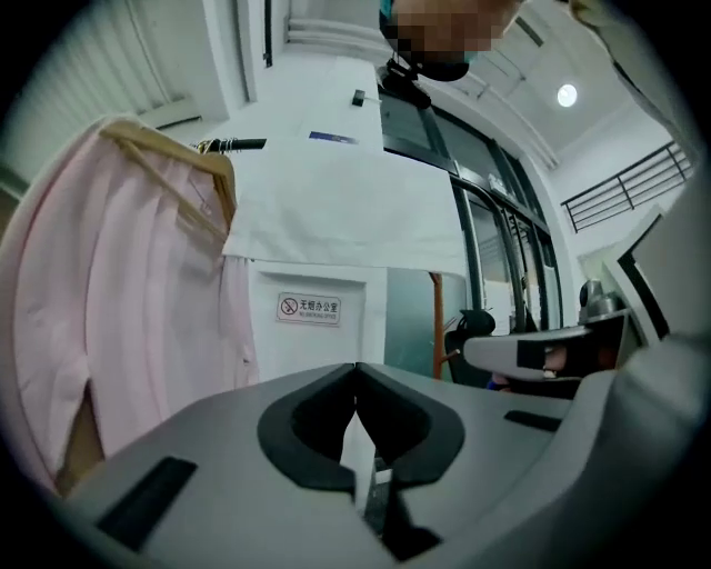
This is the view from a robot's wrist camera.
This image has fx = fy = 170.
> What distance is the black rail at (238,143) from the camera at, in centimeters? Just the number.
27.1
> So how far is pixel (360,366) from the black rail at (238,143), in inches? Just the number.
19.1
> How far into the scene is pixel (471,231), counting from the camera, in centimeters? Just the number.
129.5
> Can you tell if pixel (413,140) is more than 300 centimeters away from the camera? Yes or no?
No.
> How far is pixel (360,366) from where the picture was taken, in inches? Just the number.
4.1
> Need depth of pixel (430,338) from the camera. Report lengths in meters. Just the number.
1.070
